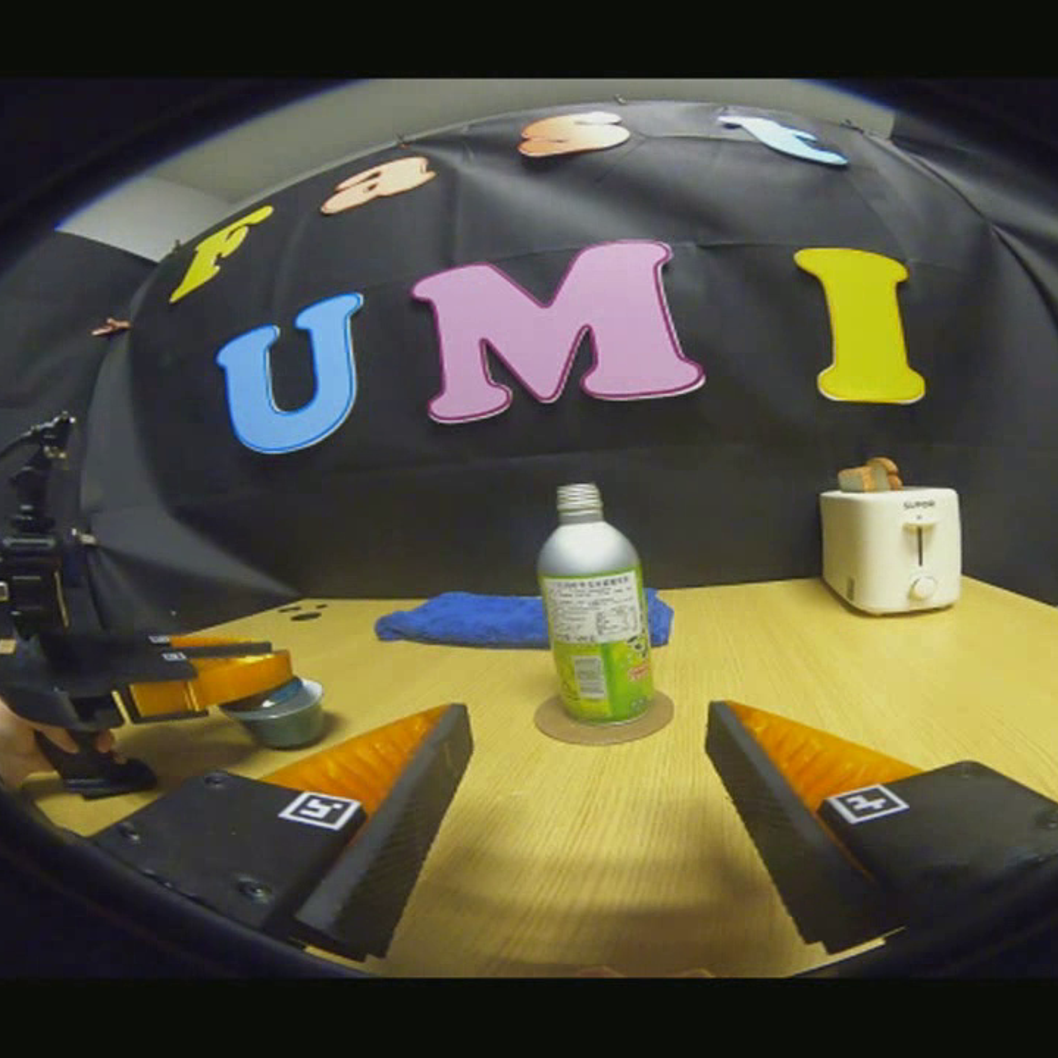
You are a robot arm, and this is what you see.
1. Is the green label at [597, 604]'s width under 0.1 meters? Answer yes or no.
yes
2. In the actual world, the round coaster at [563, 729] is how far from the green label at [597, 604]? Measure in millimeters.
106 millimeters
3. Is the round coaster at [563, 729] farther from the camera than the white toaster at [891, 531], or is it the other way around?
the white toaster
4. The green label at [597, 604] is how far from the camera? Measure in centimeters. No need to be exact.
26 centimeters
